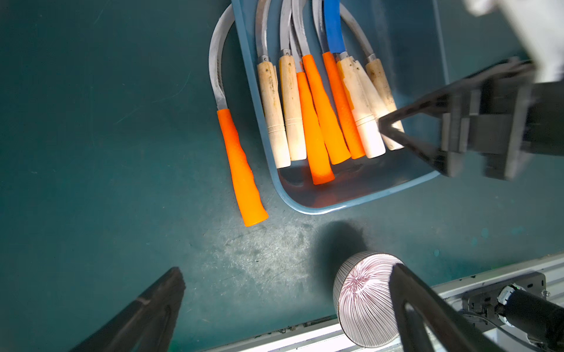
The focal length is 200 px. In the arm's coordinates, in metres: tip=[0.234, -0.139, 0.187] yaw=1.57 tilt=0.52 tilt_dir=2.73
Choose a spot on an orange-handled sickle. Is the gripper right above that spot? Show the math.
Orange-handled sickle: pixel (253, 213)
Where the gripper would land: (251, 215)
Error right in the picture ~ 0.002 m
Error up in the picture ~ 0.002 m
Picture right, in the arm's axes = (cos(yaw), sin(yaw)) = (cos(1.57), sin(1.57)) = (0.001, 1.000)
Picture up, in the arm's axes = (-sin(yaw), cos(yaw)) = (-1.000, 0.001)
Move = error right * picture right + error up * picture up = 0.002 * (0.001, 1.000) + 0.002 * (-1.000, 0.001) = (-0.002, 0.002) m
Target = tip + move = (0.234, -0.139) + (-0.002, 0.002) = (0.232, -0.137) m
Distance to move = sqrt((-0.002)**2 + 0.002**2) = 0.003 m
Lined up (within 0.02 m)? 0.003 < 0.02, so yes
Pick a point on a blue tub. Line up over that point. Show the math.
Blue tub: pixel (398, 23)
Where the gripper would land: (251, 215)
Error right in the picture ~ 0.199 m
Error up in the picture ~ 0.242 m
Picture right, in the arm's axes = (cos(yaw), sin(yaw)) = (cos(1.57), sin(1.57)) = (0.001, 1.000)
Picture up, in the arm's axes = (-sin(yaw), cos(yaw)) = (-1.000, 0.001)
Move = error right * picture right + error up * picture up = 0.199 * (0.001, 1.000) + 0.242 * (-1.000, 0.001) = (-0.242, 0.199) m
Target = tip + move = (0.234, -0.139) + (-0.242, 0.199) = (-0.008, 0.060) m
Distance to move = sqrt((-0.242)**2 + 0.199**2) = 0.313 m
Lined up before moving (within 0.02 m)? 0.313 >= 0.02, so no
